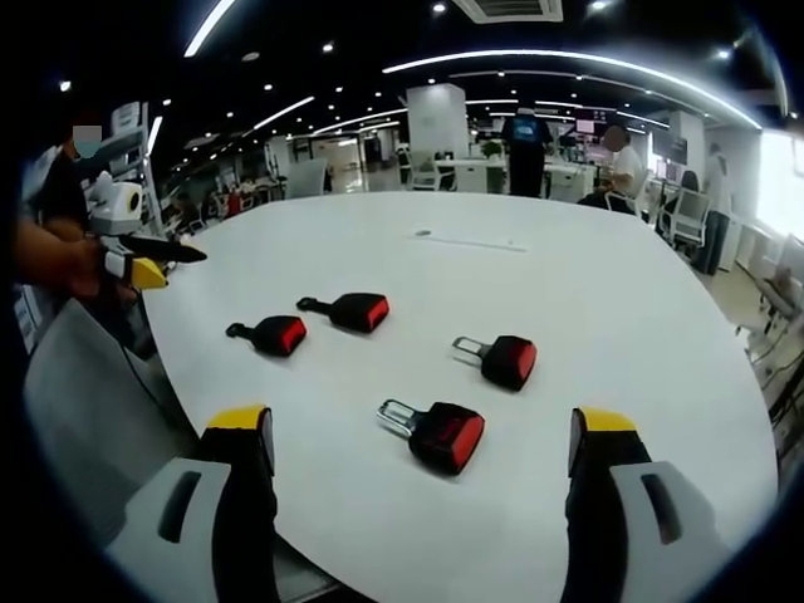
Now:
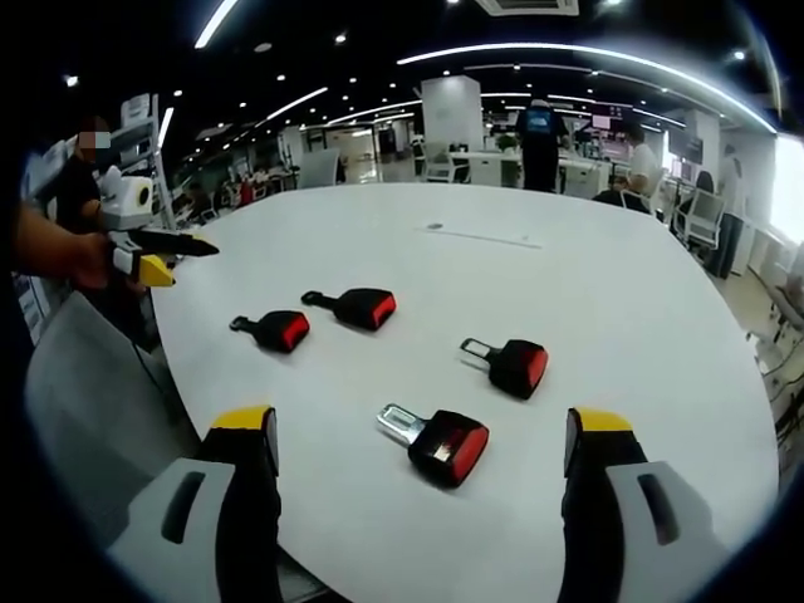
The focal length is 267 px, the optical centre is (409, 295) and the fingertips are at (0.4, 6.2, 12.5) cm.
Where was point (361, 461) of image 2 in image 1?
[362, 455]
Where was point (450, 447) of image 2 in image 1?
[448, 436]
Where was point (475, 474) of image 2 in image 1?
[474, 461]
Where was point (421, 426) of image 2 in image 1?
[419, 418]
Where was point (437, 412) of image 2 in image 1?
[434, 404]
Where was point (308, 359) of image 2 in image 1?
[305, 362]
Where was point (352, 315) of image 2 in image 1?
[347, 319]
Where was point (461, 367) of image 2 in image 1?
[454, 363]
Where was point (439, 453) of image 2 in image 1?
[439, 442]
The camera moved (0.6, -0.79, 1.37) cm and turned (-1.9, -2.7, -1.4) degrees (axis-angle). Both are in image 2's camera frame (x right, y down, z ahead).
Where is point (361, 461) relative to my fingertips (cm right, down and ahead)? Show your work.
In image 1: (362, 455)
Lens distortion: too large to triangulate
Depth by eye ~ 18.3 cm
Right of the camera ~ -3.9 cm
Down from the camera ~ 13.5 cm
From the fingertips = (right, down, depth) - fingertips = (-3.9, 13.5, 18.3) - (0.4, 6.2, 12.5) = (-4.3, 7.3, 5.8) cm
Between the fingers? no
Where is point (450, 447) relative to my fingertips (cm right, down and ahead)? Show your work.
In image 1: (448, 436)
Lens distortion: too large to triangulate
Depth by eye ~ 16.3 cm
Right of the camera ~ 2.8 cm
Down from the camera ~ 10.7 cm
From the fingertips = (right, down, depth) - fingertips = (2.8, 10.7, 16.3) - (0.4, 6.2, 12.5) = (2.4, 4.5, 3.8) cm
Between the fingers? no
